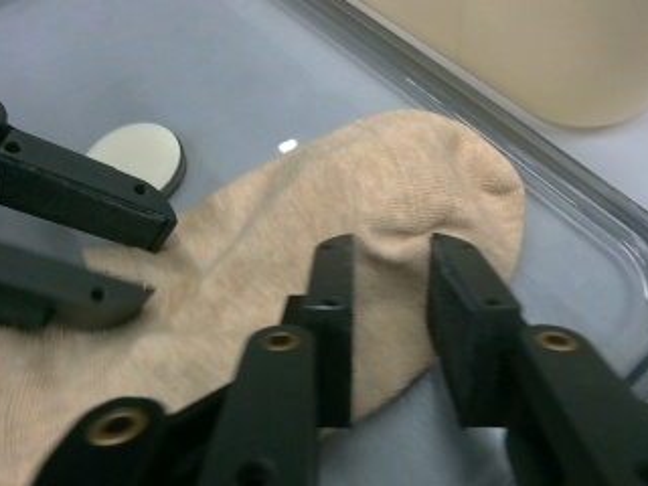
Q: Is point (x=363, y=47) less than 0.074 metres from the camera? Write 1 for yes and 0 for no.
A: 0
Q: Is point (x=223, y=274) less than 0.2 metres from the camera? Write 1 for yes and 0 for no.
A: 1
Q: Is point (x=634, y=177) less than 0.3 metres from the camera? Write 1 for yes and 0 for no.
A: 1
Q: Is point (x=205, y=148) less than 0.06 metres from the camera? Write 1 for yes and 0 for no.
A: 0
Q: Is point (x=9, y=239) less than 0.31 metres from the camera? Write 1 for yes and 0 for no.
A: 1
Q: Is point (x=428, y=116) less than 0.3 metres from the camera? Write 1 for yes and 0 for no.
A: 1
